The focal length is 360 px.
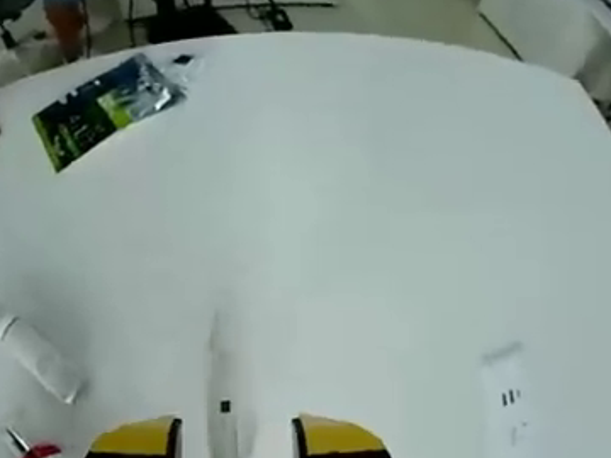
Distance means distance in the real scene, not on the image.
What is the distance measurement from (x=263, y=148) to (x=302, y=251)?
112 millimetres

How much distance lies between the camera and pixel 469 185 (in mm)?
370

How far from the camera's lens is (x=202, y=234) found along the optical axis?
0.29m

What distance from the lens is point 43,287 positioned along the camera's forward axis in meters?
0.25

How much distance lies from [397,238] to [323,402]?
0.16 metres

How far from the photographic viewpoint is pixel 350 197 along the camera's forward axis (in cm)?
33.4

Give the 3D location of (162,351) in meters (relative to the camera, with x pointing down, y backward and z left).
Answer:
(0.094, -0.247, 0.108)

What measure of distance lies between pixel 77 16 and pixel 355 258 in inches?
63.80

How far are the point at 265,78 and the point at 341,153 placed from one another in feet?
0.42

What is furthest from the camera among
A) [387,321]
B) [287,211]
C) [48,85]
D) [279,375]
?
[48,85]

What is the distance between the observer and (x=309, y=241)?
1.010 ft

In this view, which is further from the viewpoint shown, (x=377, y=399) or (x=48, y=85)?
(x=48, y=85)

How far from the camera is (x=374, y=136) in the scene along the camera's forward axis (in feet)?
1.23

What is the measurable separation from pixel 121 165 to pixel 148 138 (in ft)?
0.13

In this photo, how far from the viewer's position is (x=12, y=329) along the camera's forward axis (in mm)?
203

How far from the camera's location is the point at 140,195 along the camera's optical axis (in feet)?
0.99

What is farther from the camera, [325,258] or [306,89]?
[306,89]

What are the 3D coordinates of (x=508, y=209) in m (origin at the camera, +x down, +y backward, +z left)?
(-0.027, -0.368, -0.236)

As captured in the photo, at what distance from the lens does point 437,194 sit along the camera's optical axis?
355mm

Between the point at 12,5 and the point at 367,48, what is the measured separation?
1.49 meters

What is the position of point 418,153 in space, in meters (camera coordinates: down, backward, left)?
(-0.083, -0.374, -0.125)

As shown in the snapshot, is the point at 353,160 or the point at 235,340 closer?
the point at 235,340

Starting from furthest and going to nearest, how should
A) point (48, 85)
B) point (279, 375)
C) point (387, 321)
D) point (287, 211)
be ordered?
point (48, 85) > point (287, 211) > point (387, 321) > point (279, 375)
